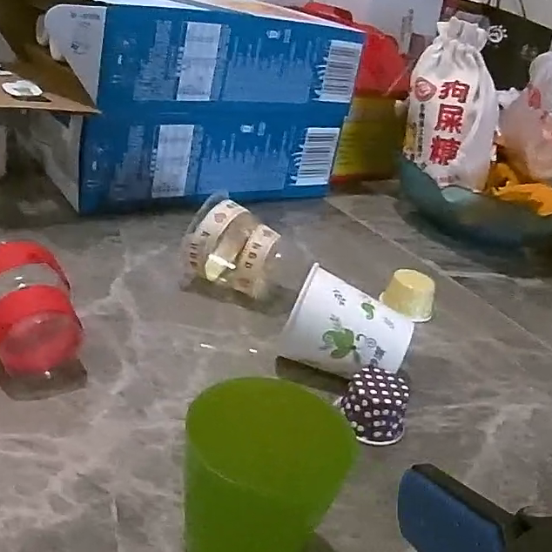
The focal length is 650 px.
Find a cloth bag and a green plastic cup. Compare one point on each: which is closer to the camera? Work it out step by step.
Cloth bag: pixel (450, 126), depth ≈ 60.7 cm
Green plastic cup: pixel (272, 452), depth ≈ 26.2 cm
Depths: 26.2 < 60.7
Closer: green plastic cup
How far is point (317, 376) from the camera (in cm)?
42.9
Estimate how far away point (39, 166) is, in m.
0.685
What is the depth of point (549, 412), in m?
0.424
